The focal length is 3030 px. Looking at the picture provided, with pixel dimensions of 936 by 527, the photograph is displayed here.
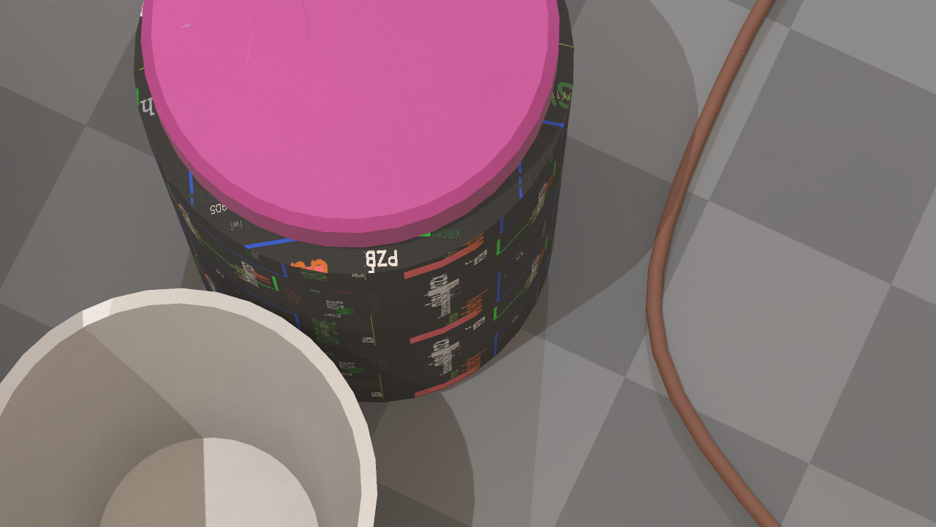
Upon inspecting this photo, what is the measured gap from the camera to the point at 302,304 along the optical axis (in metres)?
0.571

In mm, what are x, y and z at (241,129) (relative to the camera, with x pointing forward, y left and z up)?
(525, 39, 23)

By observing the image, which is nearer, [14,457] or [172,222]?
[14,457]

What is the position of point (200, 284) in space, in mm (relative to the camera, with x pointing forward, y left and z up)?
(675, 60, -5)

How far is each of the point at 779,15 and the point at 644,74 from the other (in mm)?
34

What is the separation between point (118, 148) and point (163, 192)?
0.014 meters

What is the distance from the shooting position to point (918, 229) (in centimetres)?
67.8

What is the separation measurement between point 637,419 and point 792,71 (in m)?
0.088

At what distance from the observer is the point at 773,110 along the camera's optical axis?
68.4cm

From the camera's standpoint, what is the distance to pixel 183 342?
605 millimetres

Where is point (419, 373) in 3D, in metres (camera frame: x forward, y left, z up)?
(0.638, 0.010, -0.023)

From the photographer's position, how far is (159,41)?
1.734ft

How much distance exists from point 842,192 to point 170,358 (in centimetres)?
16.3

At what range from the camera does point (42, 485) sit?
0.614m

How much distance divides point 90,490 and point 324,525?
0.165 ft

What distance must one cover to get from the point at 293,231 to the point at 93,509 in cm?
14.6

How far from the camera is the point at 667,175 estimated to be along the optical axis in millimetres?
681

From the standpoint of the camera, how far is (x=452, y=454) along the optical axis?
0.667 metres

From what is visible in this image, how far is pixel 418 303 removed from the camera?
57.2 cm

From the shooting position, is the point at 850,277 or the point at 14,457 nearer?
the point at 14,457

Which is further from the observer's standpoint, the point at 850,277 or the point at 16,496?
the point at 850,277
